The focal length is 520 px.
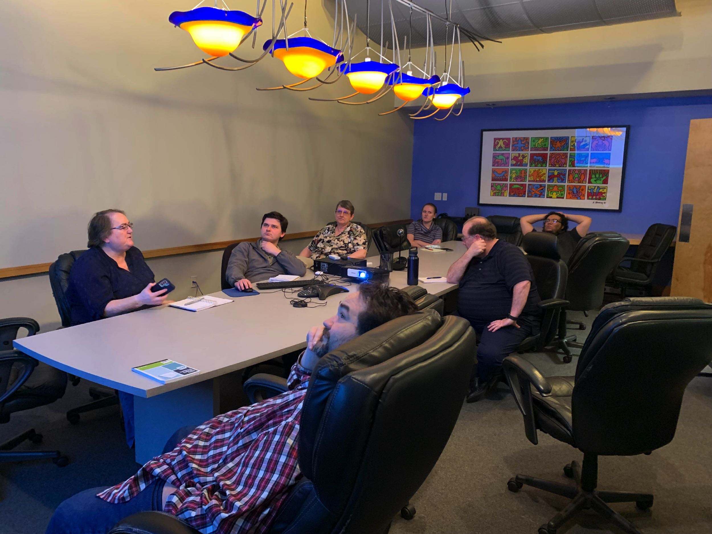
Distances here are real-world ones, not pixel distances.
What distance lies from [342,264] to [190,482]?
2366 mm

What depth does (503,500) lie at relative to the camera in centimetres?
230

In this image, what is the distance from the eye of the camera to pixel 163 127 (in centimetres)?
421

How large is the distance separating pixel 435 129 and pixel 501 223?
2.18 metres

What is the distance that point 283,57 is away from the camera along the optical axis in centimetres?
279

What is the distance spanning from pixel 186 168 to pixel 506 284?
111 inches

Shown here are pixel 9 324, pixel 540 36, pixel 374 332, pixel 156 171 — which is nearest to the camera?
pixel 374 332

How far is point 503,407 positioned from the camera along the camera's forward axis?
3.26 meters

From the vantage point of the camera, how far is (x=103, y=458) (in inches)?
101

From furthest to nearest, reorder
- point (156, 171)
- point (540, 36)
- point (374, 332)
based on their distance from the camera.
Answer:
1. point (540, 36)
2. point (156, 171)
3. point (374, 332)

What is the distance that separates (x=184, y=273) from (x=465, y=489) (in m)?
3.14

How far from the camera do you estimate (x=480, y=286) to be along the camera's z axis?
3.48m

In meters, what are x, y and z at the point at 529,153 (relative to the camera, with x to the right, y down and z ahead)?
(2.39, -1.57, 7.11)

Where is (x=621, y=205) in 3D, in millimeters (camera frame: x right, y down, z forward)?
(3382, -788, 6582)

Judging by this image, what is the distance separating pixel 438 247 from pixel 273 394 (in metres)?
3.78

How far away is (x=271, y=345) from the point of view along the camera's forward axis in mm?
2197

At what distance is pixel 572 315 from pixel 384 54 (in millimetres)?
3942

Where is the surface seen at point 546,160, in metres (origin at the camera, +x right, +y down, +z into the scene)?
(2.58, -1.44, 6.98)

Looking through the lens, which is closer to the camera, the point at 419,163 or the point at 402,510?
the point at 402,510

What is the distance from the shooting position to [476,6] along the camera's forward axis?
5.10 meters

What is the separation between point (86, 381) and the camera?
362 centimetres

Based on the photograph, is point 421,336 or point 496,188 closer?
point 421,336

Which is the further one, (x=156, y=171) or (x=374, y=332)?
(x=156, y=171)
